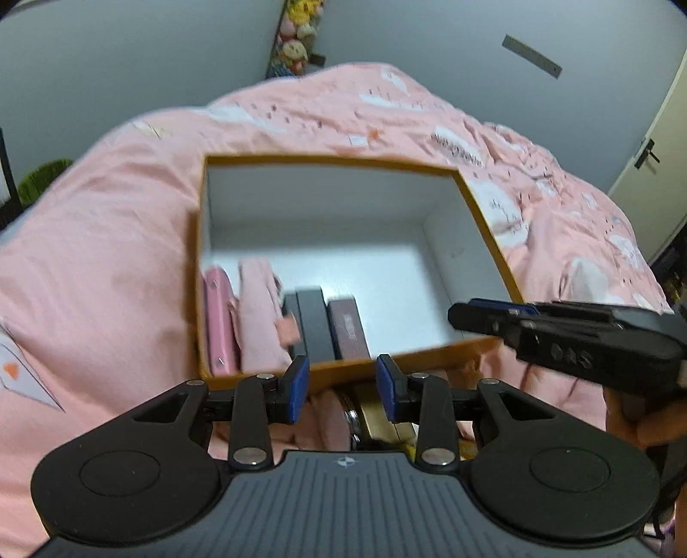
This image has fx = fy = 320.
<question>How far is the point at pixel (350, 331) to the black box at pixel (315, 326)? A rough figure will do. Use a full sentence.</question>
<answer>The estimated distance from the black box at pixel (315, 326) to the point at pixel (350, 331) is 28mm.</answer>
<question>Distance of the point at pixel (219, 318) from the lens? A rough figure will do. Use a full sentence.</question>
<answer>The distance between the lens and the point at pixel (219, 318) is 235mm.</answer>
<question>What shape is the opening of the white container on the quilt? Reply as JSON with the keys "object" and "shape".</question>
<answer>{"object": "white container", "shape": "rectangular"}</answer>
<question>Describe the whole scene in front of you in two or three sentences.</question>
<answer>A pink quilt with pale printed shapes covers a bed-like surface, and on it is an open white box with a brown rim holding a pink object, a folded pink cloth and dark grey box-like items. Black gripper parts with blue pieces fill the bottom of the view, and a hand is holding a black device at the right. Behind are plain grey walls, part of a door with a dark handle, and something colourful hanging or standing near the corner.</answer>
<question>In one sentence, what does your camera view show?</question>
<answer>An open white box with a few small items inside sits on a pink patterned quilt, with black gripper parts in the foreground and a person's hand at the right.</answer>
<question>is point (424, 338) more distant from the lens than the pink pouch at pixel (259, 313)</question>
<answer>Yes.</answer>
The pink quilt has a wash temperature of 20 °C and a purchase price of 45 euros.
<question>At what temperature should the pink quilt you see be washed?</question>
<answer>The pink quilt should be washed at 20 °C.</answer>
